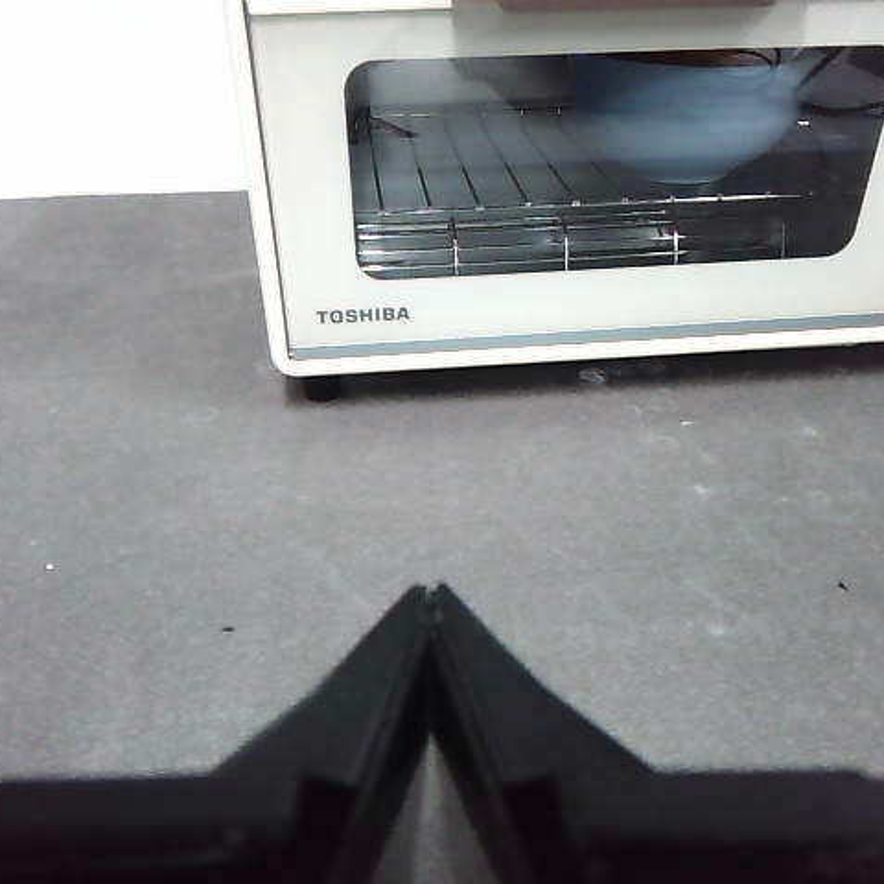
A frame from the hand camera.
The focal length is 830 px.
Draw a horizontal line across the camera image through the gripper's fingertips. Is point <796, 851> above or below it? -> below
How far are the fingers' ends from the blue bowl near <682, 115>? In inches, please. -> 10.9
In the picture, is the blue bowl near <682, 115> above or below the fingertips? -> above
